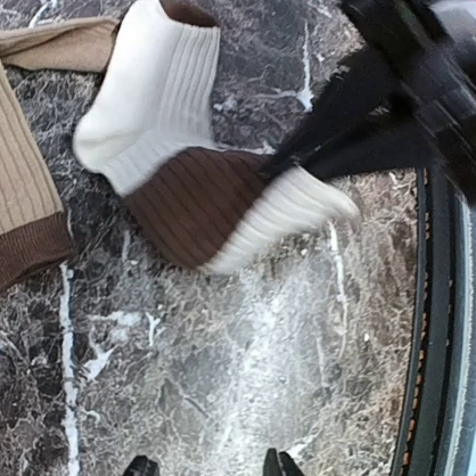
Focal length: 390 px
Question: If the gripper moves 10cm in the direction it points, is it still short of the ribbed cream fabric located at <150, 108>, or not?
Answer: yes

Question: For a straight-on approach to the ribbed cream fabric located at <150, 108>, what lateral and vertical repositioning does the gripper need first in centimetres? Reply in plain English.
Answer: 3.6cm left and 8.2cm up to line up with the ribbed cream fabric located at <150, 108>.

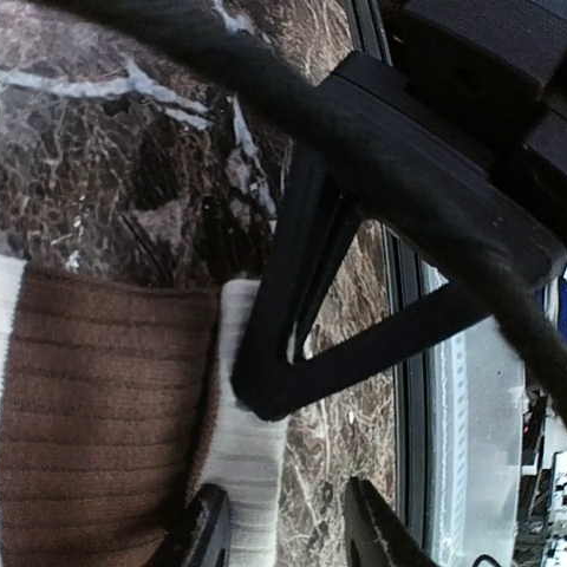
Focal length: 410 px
Question: For a straight-on approach to the ribbed cream fabric located at <241, 448>, what lateral and vertical repositioning does the gripper need first in centimetres? Reply in plain English.
Answer: 1.2cm left and 0.5cm up to line up with the ribbed cream fabric located at <241, 448>.

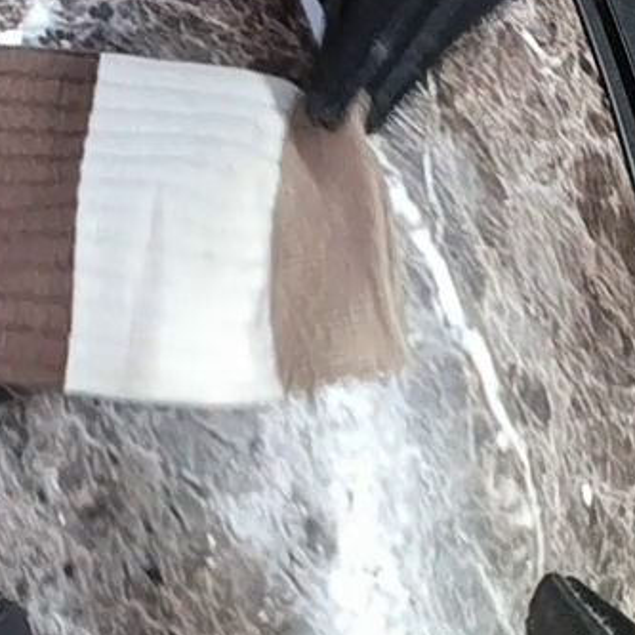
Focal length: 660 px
Question: For a straight-on approach to the cream rib located at <178, 178>, what lateral and vertical repositioning does the gripper need first in centimetres? Reply in plain English.
Answer: 2.1cm left and 5.2cm up to line up with the cream rib located at <178, 178>.

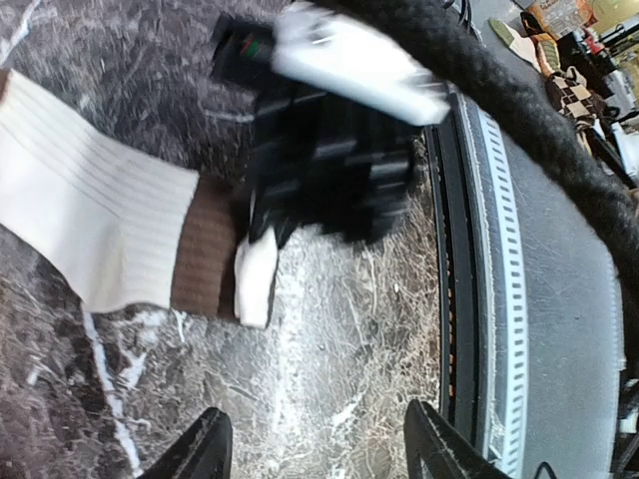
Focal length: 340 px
Question: For a straight-on approach to the cream rib, what lateral and vertical repositioning does the gripper need first in centimetres? Reply in plain English.
Answer: 11.5cm left and 4.1cm up to line up with the cream rib.

